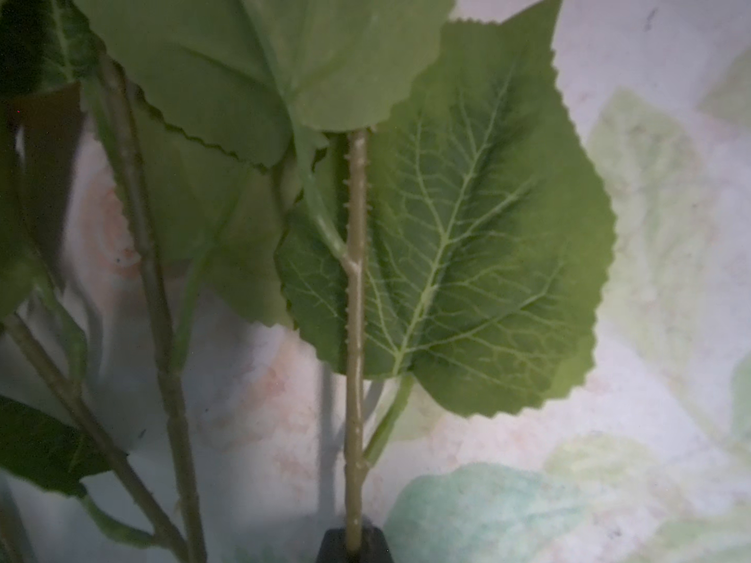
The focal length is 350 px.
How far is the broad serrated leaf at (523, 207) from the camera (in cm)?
7.5
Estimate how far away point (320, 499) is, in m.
0.098
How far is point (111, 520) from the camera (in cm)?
10.9
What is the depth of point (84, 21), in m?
0.072
